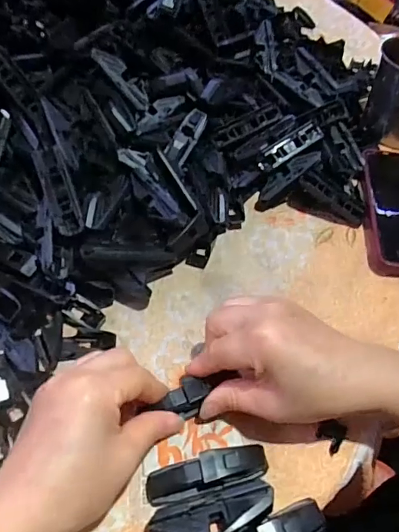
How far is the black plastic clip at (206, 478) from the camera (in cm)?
28.0
